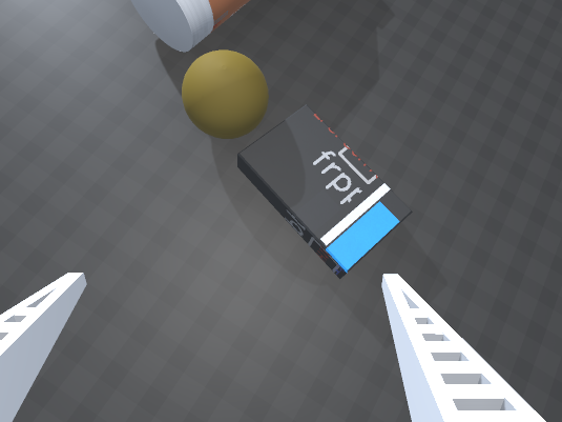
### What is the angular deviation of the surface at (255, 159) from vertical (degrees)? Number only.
90

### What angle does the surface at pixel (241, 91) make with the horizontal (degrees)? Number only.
35

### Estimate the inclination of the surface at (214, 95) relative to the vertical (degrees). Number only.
53

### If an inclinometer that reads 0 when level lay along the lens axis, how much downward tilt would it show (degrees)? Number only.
69

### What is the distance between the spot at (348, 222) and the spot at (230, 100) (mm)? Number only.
74

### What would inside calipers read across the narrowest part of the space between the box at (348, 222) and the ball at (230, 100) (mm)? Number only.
5

